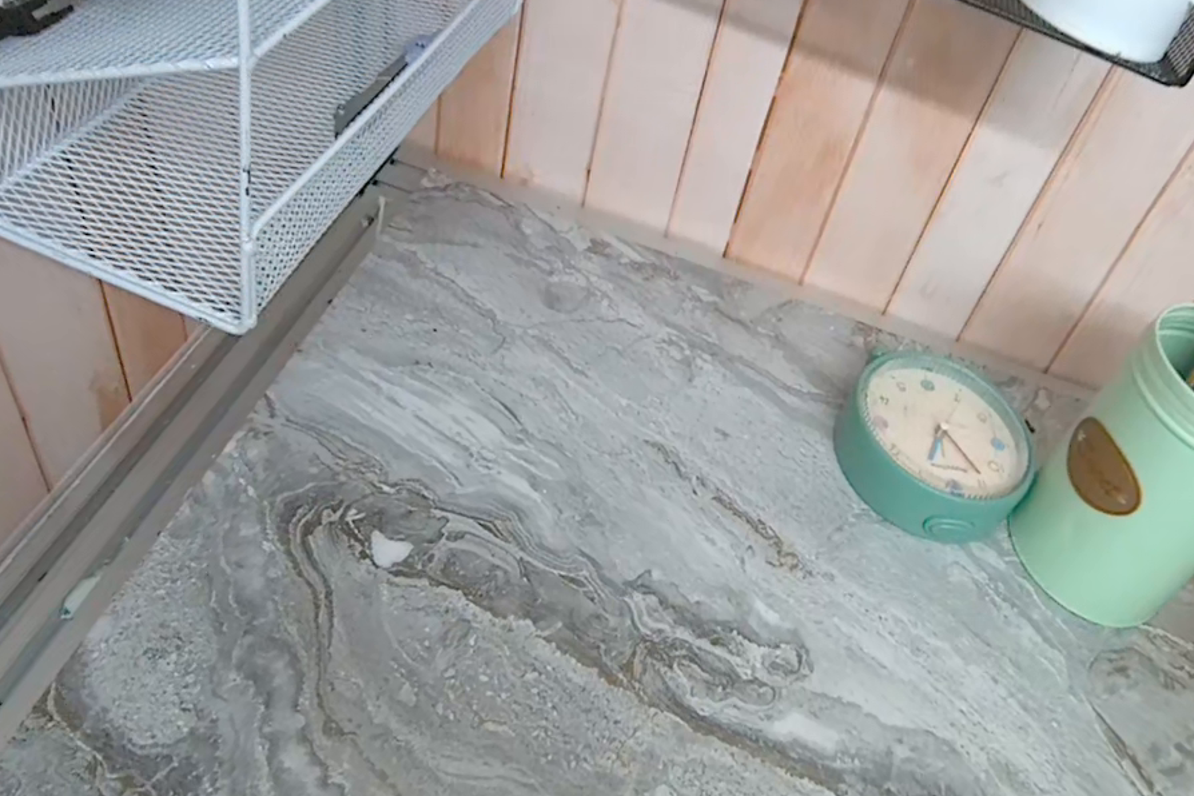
### Not the length, the width: how wide is the green clock @ <930, 430> (centimetres)? Roughly is fine.
11 cm

